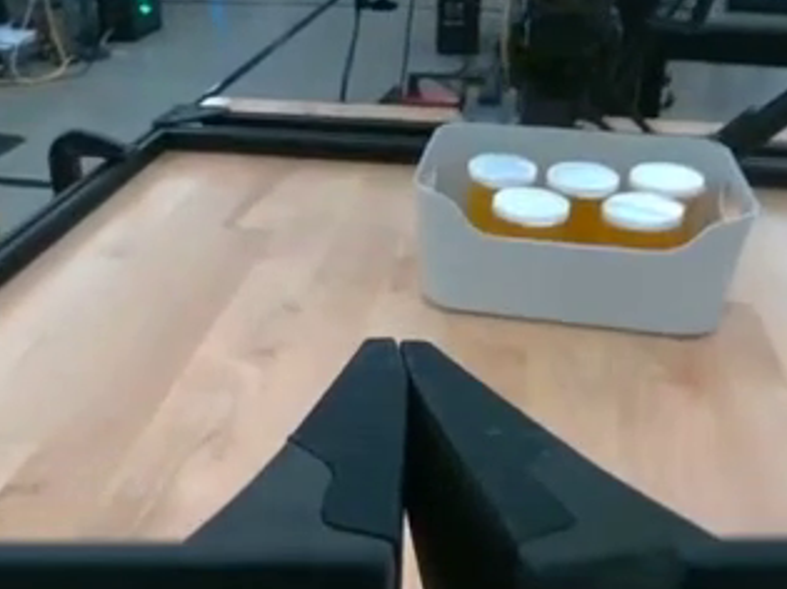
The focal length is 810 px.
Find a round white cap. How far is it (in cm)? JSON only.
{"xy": [535, 208], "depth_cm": 47.8}
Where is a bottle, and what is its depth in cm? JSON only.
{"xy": [580, 180], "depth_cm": 51.7}
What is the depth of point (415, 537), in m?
0.091
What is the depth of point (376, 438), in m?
0.076
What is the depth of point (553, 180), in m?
0.522
